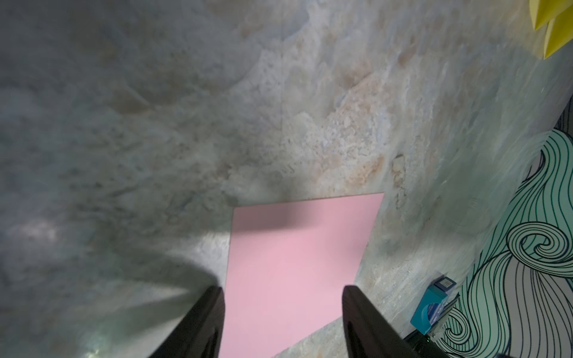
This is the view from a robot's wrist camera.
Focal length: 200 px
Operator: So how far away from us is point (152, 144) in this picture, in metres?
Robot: Estimated at 0.064 metres.
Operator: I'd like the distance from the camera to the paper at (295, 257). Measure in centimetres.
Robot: Maybe 12.2 centimetres.
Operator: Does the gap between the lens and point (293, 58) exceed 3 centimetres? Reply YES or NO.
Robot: YES
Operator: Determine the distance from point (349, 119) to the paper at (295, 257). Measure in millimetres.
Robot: Close to 81 millimetres.
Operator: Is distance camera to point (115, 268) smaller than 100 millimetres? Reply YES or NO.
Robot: YES
